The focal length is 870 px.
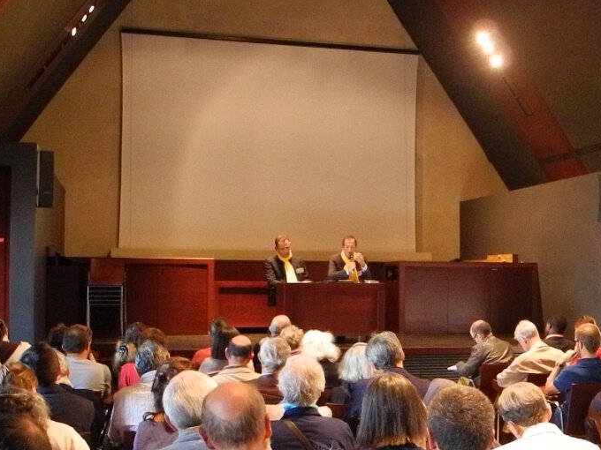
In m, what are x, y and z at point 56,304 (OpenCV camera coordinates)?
(-2.95, 0.97, 10.72)

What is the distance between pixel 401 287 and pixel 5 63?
509 cm

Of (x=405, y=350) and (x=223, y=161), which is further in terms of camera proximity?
(x=223, y=161)

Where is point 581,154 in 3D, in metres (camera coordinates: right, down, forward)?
(3.85, -0.97, 11.64)

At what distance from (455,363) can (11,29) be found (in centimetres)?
560

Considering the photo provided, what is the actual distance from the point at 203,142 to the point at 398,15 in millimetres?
3763

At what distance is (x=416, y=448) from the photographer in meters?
3.02

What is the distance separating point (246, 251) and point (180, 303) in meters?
2.28

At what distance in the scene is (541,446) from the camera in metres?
3.17

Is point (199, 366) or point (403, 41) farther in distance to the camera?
point (403, 41)

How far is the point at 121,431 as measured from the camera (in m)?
4.58

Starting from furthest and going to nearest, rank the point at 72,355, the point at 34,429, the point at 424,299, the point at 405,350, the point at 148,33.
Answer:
the point at 148,33, the point at 424,299, the point at 405,350, the point at 72,355, the point at 34,429

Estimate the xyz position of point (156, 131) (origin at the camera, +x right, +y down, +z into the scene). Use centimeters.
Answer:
(-208, -136, 1289)

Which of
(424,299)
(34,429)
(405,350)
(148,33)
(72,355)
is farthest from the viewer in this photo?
(148,33)

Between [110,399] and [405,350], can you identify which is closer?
[110,399]

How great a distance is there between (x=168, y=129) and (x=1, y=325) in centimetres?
700

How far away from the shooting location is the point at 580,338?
19.2 ft

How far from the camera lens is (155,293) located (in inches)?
427

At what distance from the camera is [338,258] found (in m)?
10.2

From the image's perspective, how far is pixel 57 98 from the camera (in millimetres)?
12903

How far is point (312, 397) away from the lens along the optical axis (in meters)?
3.70

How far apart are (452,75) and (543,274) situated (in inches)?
144

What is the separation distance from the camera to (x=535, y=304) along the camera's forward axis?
1142cm
